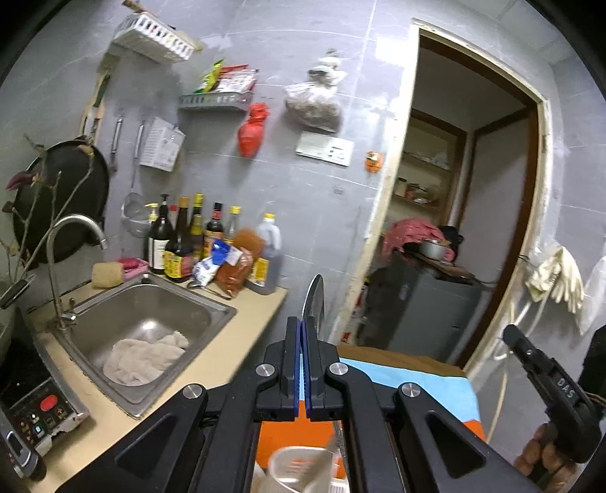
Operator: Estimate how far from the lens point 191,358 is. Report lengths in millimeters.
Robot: 409
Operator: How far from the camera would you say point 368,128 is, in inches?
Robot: 24.9
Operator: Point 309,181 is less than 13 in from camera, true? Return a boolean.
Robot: false
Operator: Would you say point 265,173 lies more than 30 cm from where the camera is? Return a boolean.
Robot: true
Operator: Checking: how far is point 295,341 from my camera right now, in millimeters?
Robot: 100
